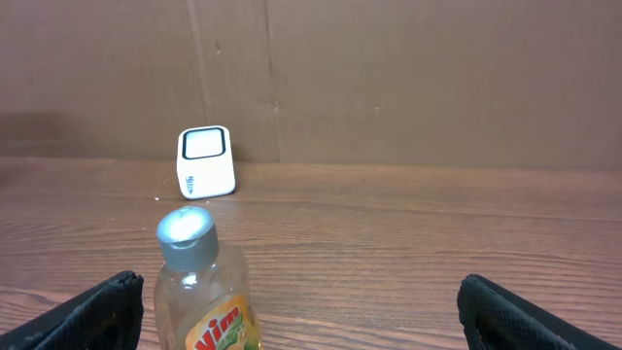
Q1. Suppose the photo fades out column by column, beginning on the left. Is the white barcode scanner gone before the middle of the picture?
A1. Yes.

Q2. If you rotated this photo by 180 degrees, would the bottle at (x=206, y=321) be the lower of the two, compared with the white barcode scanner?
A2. No.

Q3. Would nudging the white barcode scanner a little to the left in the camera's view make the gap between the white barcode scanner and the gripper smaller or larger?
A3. Larger.

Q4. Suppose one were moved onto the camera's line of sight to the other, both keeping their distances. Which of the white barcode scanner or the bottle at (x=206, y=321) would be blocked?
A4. The white barcode scanner.

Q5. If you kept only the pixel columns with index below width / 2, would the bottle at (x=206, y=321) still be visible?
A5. Yes.

